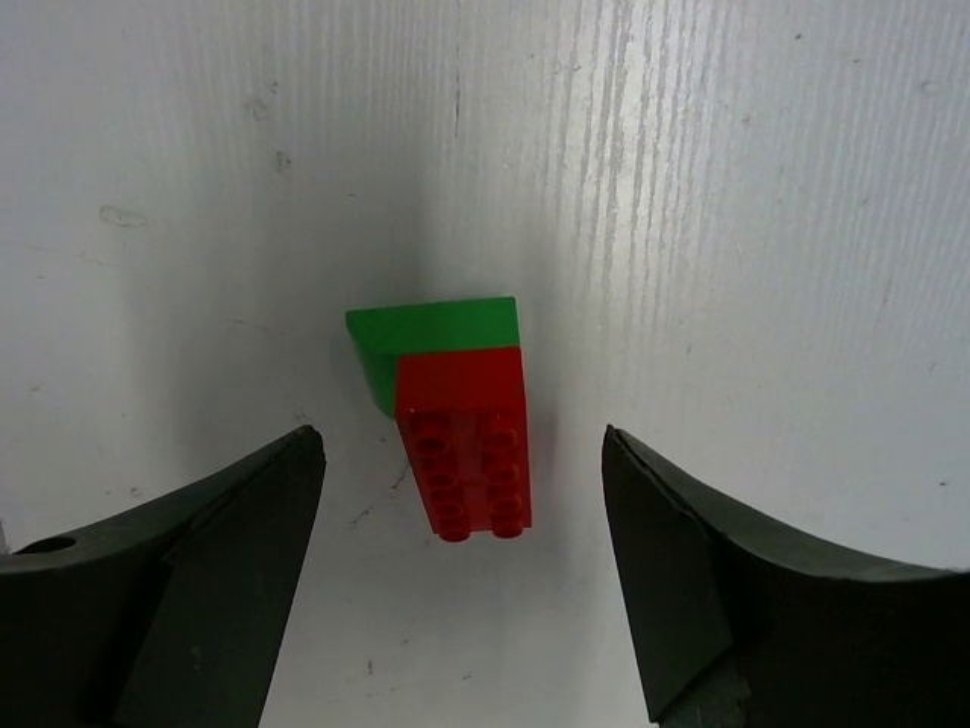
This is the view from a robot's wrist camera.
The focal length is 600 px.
**Does shifting the gripper rightward move it away from the green lego near (391, 332)? Return JSON.**
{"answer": true}

**moving the gripper 1 cm forward: do the fingertips end up short of the green lego near (391, 332)? Return JSON.**
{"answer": true}

**Along the camera's axes, how far is it from the red lego near (459, 401) to the green lego near (391, 332) in each of left/right, up/down and forward/back? In cm, please. A rough figure will do. Count right and down and forward as positive. Return JSON.**
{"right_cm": -2, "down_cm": -2, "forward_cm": 2}

